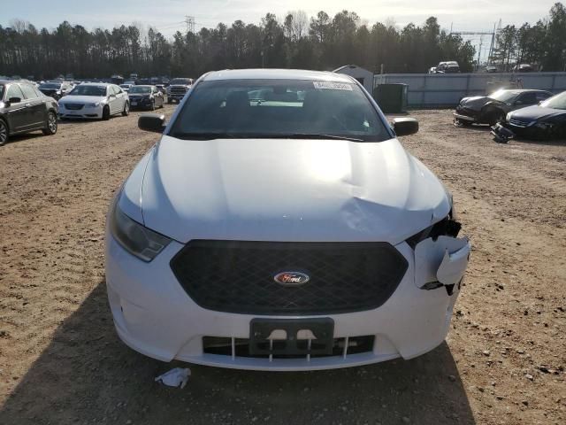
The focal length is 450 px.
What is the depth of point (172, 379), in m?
2.453
